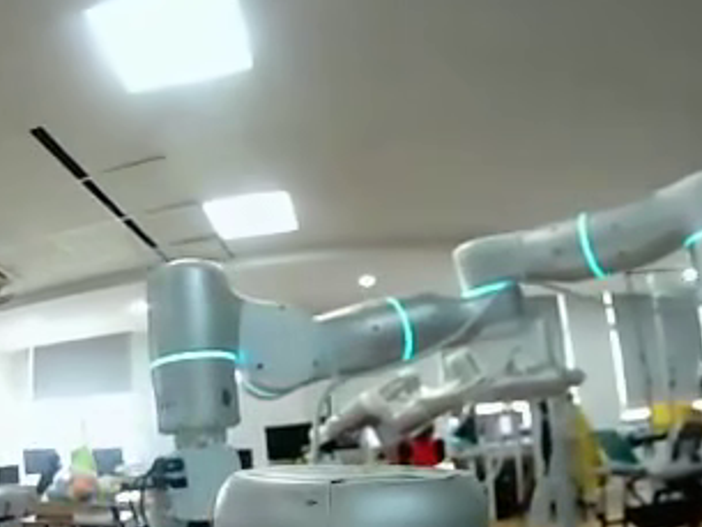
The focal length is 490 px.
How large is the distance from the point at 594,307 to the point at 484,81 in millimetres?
3221

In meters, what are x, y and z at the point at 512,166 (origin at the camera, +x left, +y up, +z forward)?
(-1.060, 0.695, 3.146)

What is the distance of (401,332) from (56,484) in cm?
208.3

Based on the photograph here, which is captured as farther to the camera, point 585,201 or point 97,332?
point 97,332

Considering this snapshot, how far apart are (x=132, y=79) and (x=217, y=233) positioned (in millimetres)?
1903

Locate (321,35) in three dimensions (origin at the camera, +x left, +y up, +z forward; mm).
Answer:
(130, 1018, 1983)

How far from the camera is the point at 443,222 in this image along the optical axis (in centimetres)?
396.0

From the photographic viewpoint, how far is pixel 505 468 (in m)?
4.280

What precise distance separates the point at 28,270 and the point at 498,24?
3.915 m

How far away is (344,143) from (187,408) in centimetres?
251.7

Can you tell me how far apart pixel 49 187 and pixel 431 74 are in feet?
7.434

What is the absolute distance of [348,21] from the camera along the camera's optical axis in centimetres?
192.1

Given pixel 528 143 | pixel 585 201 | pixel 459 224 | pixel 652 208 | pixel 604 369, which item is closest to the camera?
pixel 652 208

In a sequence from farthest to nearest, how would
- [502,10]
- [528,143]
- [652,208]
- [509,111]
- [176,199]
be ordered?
[176,199]
[528,143]
[509,111]
[502,10]
[652,208]

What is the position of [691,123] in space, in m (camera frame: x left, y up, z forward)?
(-2.080, 1.050, 2.466)

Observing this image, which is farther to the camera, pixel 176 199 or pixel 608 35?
pixel 176 199

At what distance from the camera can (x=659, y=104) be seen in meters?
2.351

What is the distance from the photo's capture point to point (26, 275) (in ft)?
12.108

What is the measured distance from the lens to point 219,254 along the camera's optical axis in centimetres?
412.1

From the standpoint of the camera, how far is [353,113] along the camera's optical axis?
256.1 centimetres

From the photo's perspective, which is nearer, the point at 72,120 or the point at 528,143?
the point at 72,120

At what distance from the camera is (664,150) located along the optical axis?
2814 millimetres

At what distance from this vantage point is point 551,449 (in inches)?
82.93
